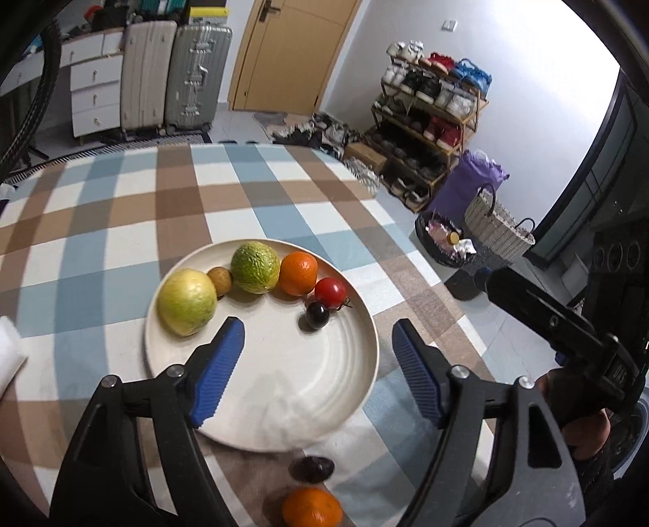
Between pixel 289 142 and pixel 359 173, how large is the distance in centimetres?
52.2

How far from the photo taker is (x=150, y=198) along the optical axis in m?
0.277

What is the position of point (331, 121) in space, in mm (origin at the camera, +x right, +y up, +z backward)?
(119, 1211, -2057)

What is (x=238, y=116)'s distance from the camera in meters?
1.786

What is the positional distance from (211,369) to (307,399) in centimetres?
13.3

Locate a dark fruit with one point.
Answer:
(312, 468)

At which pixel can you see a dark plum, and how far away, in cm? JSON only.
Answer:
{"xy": [316, 315], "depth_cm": 21.8}

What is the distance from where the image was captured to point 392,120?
1.410 meters

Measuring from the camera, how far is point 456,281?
100.5 cm

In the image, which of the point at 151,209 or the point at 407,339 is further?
the point at 151,209

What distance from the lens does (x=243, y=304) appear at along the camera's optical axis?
22.3 centimetres

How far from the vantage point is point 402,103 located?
139.3 centimetres

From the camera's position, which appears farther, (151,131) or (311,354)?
(151,131)

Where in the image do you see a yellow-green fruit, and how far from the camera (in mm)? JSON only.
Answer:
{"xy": [187, 302], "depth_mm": 160}

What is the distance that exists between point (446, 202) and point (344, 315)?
4.193 ft

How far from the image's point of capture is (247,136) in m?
1.554

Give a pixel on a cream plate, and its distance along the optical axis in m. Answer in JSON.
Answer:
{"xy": [283, 389], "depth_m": 0.182}

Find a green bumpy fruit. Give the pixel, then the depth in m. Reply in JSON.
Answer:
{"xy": [255, 267], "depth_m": 0.204}

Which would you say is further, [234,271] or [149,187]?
[149,187]

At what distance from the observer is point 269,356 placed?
19.8 cm

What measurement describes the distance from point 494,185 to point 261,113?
1954 mm

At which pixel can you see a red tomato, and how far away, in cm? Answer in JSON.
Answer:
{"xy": [331, 291], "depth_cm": 23.2}

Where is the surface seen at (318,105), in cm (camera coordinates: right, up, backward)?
(0.4, 151.6, -222.7)
